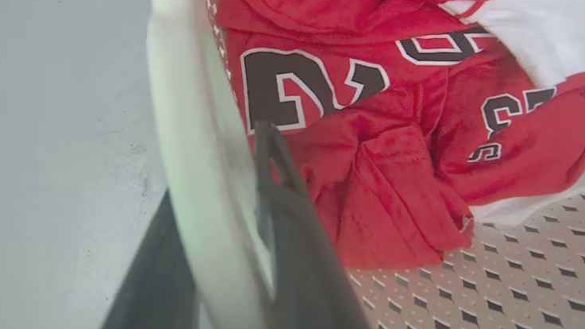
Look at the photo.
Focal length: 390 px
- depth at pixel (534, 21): 8.4 inches
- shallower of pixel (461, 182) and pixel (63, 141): pixel (461, 182)
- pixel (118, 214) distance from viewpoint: 16.0 inches
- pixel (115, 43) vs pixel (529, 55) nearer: pixel (529, 55)
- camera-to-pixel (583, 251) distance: 8.7 inches
